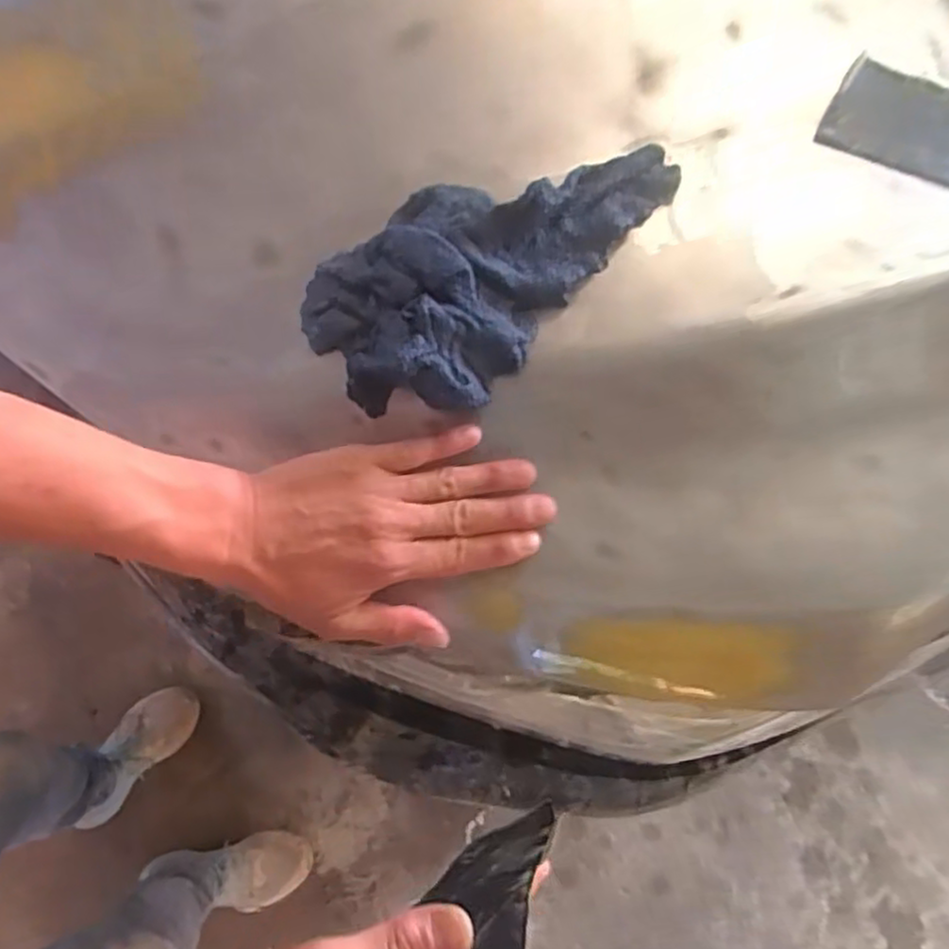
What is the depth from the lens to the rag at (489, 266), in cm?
41.7
